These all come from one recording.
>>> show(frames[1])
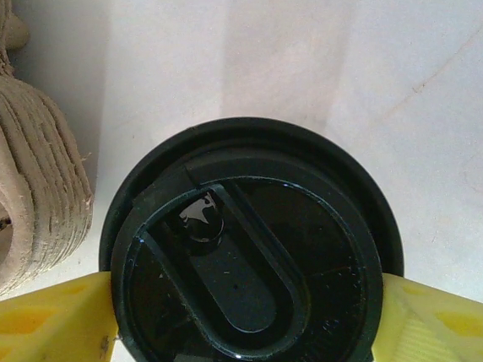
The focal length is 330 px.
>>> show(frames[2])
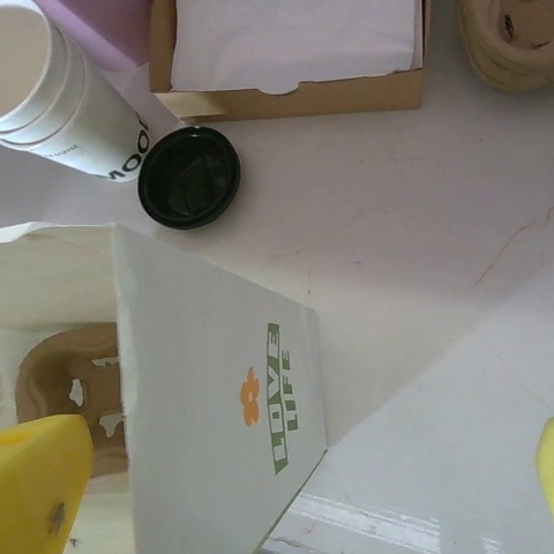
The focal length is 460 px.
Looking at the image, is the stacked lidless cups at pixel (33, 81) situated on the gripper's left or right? Left
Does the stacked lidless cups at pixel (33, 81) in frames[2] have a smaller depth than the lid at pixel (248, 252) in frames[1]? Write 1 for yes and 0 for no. 0
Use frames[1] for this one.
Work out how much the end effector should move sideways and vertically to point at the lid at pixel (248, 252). Right 0.1 cm; up 1.6 cm
